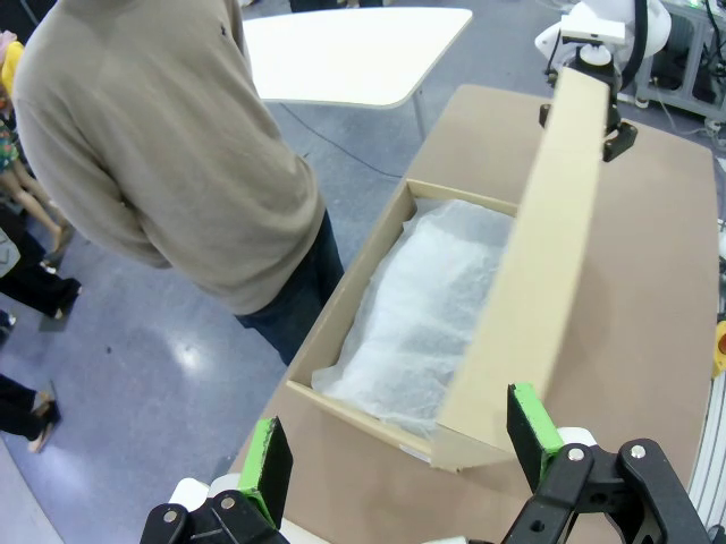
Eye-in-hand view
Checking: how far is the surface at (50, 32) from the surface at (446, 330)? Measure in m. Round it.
Approx. 0.59 meters.
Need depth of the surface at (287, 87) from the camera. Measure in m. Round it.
Approx. 1.03 meters.
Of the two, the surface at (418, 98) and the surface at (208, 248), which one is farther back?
The surface at (418, 98).
